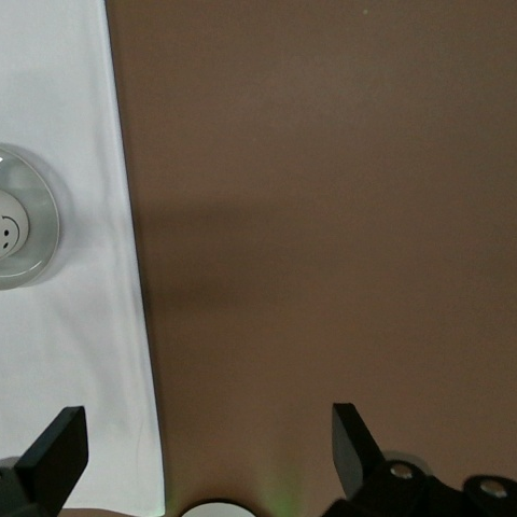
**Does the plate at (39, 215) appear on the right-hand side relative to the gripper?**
No

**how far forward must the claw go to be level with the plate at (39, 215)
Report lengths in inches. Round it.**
15in

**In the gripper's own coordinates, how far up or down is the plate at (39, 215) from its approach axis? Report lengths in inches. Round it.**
3in up

